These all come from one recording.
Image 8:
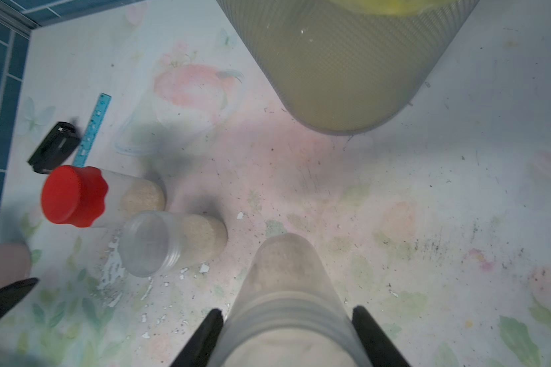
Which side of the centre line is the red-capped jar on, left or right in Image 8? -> left
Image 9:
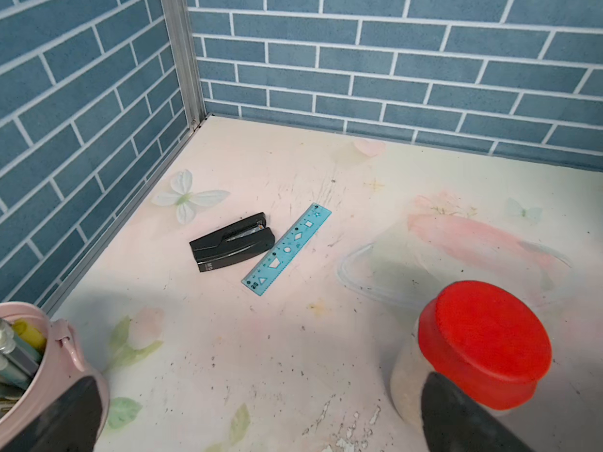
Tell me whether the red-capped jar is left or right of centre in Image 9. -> right
